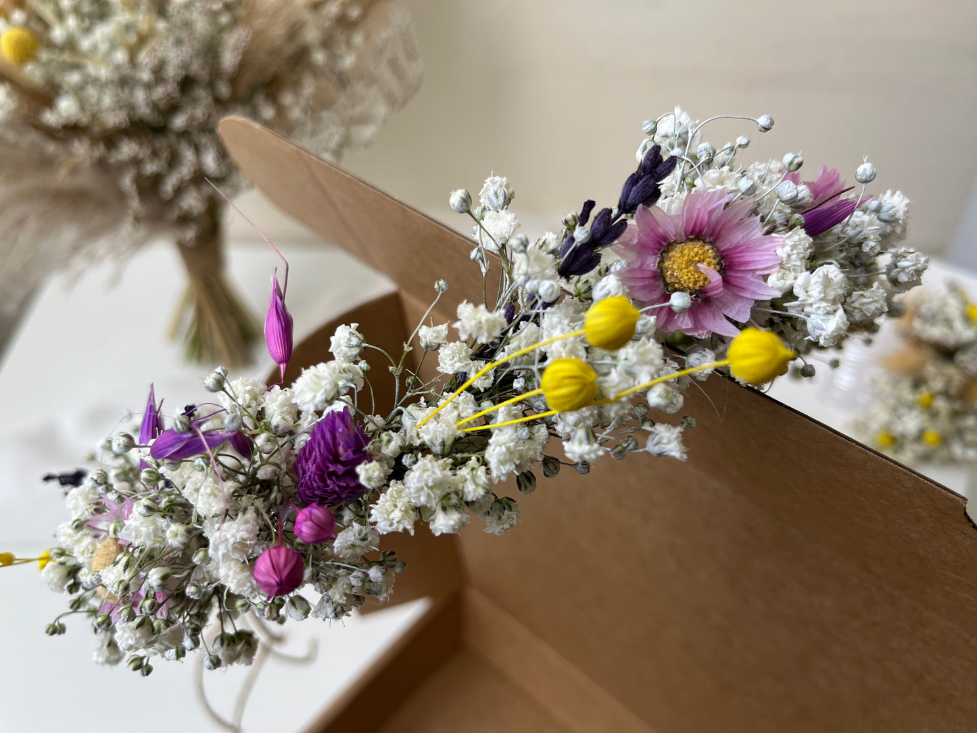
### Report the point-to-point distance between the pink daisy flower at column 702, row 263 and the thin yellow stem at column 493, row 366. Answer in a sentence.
The real-world distance between the pink daisy flower at column 702, row 263 and the thin yellow stem at column 493, row 366 is approximately 0.050 metres.

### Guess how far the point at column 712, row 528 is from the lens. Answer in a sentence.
The point at column 712, row 528 appears at a camera distance of 0.249 metres.

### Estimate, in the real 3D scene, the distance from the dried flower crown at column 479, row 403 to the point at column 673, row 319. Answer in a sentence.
Going straight from the dried flower crown at column 479, row 403 to the point at column 673, row 319 covers 0.045 metres.

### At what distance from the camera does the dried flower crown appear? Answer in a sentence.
Measured from the camera, the dried flower crown is 0.178 metres away.

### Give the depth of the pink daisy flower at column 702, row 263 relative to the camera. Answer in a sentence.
From the viewpoint of this photo, the pink daisy flower at column 702, row 263 is 0.173 metres away.

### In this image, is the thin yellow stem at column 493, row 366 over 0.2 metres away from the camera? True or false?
false

